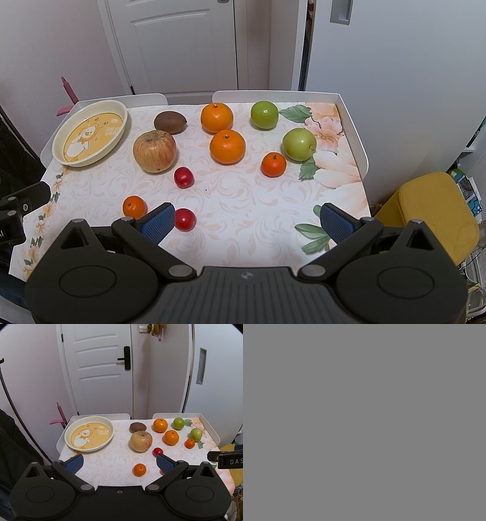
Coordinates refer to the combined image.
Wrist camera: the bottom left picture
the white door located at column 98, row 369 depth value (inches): 44
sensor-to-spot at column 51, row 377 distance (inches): 36
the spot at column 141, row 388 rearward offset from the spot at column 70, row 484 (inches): 47
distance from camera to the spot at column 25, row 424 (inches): 24
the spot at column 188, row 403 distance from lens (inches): 21
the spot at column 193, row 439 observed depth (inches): 15
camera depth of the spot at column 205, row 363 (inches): 14
